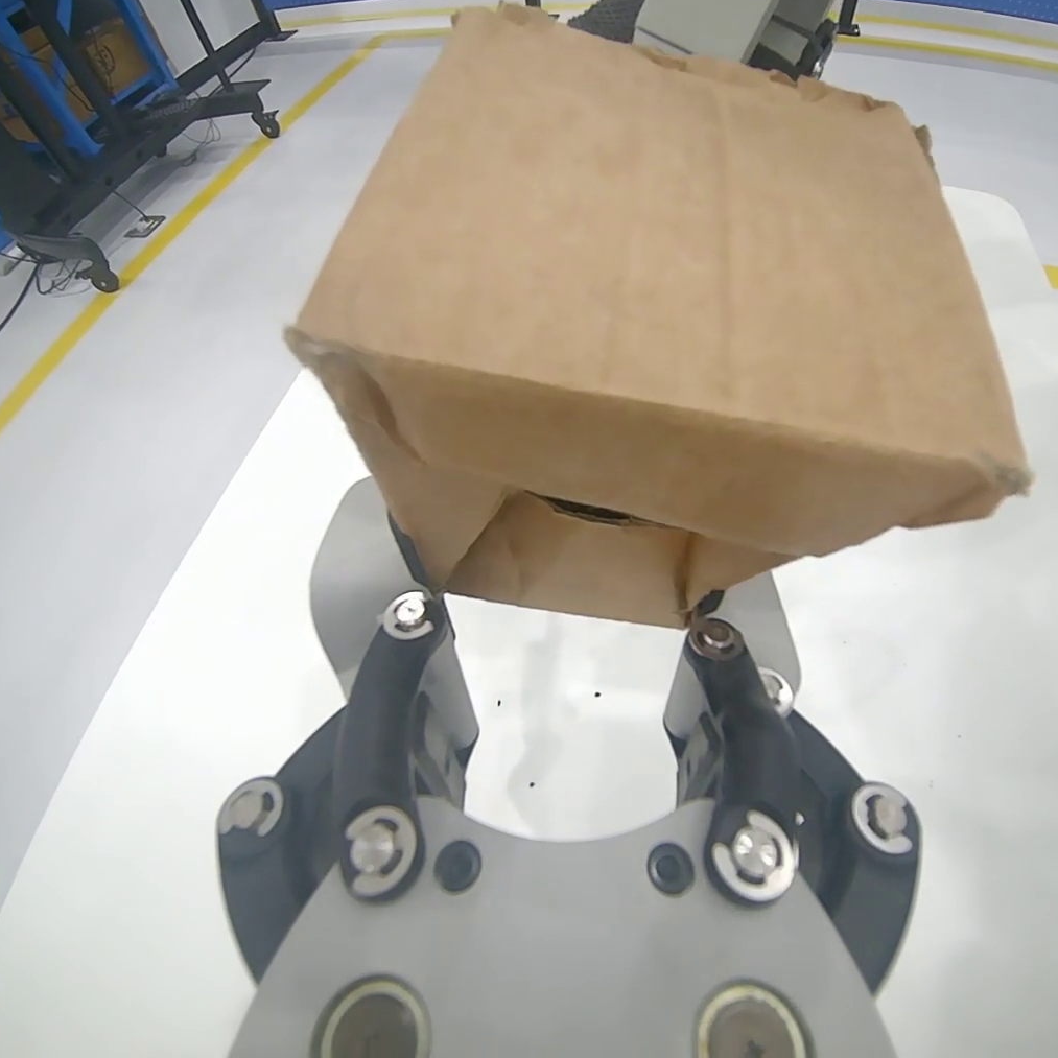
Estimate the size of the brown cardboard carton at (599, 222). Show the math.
Actual size ≈ 10.9 cm
Endpoints: (524, 10), (729, 585)
Apparent size = sqrt((729 - 524)^2 + (585 - 10)^2) = 610 px
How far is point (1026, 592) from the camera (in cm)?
27.9
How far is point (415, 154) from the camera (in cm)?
6.5
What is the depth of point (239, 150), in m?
1.881
